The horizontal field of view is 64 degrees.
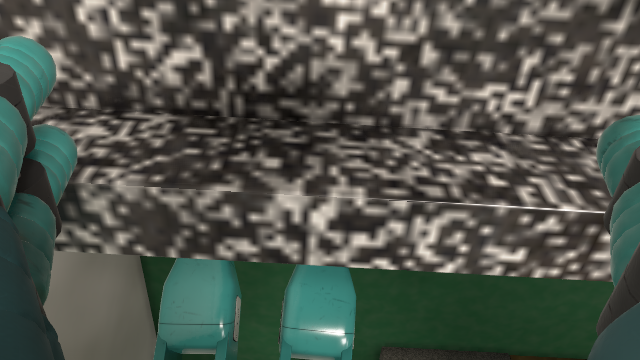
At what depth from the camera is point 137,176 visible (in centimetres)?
20.4

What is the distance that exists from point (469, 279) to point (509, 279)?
124mm

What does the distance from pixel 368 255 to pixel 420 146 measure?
0.185 feet

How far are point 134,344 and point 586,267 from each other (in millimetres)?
1584

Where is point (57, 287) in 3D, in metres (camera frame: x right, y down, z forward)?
(-0.549, 0.225, 1.066)

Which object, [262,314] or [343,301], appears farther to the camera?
[262,314]

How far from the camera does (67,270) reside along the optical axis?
1.105 metres

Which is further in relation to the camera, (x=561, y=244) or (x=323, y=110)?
(x=323, y=110)

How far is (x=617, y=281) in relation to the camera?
3.60 inches

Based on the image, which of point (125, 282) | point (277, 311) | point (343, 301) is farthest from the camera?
point (277, 311)

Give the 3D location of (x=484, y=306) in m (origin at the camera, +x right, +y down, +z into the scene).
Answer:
(0.538, 0.414, 1.665)

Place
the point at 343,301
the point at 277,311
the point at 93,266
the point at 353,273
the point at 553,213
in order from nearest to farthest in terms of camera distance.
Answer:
1. the point at 553,213
2. the point at 343,301
3. the point at 93,266
4. the point at 353,273
5. the point at 277,311

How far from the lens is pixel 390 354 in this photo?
5.807ft

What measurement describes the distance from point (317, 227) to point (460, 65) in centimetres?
9.9

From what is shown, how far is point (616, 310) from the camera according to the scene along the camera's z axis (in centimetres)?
8.4

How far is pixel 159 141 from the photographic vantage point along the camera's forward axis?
226 mm

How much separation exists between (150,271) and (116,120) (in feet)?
4.828

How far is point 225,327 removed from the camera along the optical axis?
74.7 cm

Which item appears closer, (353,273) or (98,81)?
(98,81)

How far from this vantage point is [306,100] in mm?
243

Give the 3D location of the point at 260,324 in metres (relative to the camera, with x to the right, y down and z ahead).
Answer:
(-0.204, 0.495, 1.744)

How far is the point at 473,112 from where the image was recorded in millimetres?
245

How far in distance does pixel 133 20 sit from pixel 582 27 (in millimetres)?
195
